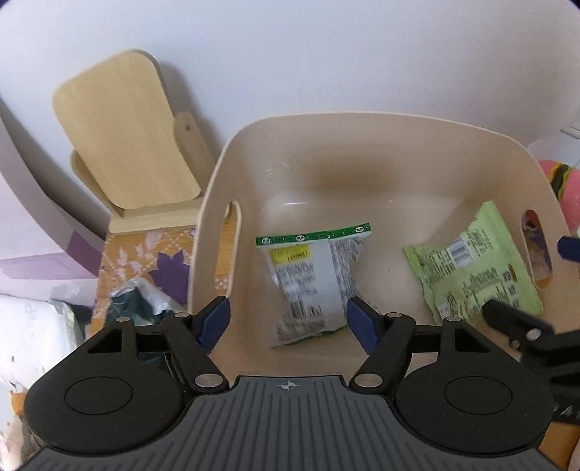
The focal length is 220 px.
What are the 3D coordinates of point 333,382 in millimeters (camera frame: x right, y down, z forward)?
(13, 40, 55)

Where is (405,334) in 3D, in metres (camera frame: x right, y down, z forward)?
(0.046, 0.036, 0.074)

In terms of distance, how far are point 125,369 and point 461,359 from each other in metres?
0.11

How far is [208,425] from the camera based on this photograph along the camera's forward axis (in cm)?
3.7

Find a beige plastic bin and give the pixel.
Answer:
(366, 125)

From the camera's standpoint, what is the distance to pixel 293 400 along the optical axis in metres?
0.05

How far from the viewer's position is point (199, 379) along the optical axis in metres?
0.05

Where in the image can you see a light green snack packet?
(475,268)

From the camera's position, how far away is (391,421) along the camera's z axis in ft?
0.12

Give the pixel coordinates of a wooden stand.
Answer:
(123, 137)

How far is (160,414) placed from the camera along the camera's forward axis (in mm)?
36

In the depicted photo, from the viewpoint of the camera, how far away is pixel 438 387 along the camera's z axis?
42 millimetres

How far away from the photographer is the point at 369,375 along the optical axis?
0.06 metres

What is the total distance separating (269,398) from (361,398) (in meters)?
0.03

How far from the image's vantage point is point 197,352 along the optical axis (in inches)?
2.60

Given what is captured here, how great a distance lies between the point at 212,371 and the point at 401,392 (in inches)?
2.20
